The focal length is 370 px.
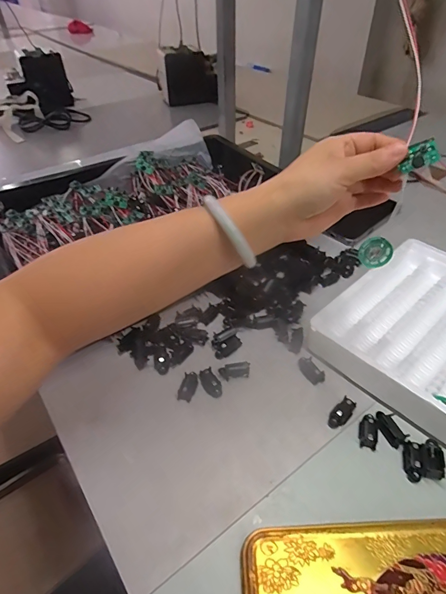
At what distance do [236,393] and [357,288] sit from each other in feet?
0.686

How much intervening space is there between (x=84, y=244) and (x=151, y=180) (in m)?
0.354

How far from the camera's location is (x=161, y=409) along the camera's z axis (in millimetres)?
402

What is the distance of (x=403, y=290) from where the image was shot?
48.6 centimetres

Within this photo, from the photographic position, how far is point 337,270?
559mm

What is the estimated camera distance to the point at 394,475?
34.7 cm

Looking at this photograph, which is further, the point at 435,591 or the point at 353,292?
the point at 353,292

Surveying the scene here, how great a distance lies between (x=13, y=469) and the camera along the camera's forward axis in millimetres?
860

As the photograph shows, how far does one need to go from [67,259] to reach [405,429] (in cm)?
34.4

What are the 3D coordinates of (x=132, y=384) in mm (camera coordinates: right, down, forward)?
(-103, 99, 425)

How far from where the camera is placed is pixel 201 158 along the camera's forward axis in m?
0.724

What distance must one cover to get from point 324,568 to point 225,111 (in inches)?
34.71

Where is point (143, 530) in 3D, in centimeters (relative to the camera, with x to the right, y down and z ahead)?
(-6.7, 19.7, 31.6)

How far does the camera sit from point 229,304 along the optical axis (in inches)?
19.78

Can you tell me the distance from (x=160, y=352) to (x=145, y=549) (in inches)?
7.85

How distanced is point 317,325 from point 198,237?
8.13 inches

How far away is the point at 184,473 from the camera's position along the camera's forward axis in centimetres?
35.4

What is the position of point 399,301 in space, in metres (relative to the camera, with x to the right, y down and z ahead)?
(0.224, 0.005, 0.474)

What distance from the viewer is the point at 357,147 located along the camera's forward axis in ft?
0.964

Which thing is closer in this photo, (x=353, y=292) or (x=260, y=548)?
(x=260, y=548)

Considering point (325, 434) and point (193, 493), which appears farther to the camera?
point (325, 434)

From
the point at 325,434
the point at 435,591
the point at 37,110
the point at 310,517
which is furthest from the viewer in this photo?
the point at 37,110

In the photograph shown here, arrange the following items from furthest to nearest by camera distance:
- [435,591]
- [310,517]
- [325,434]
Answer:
[325,434], [310,517], [435,591]
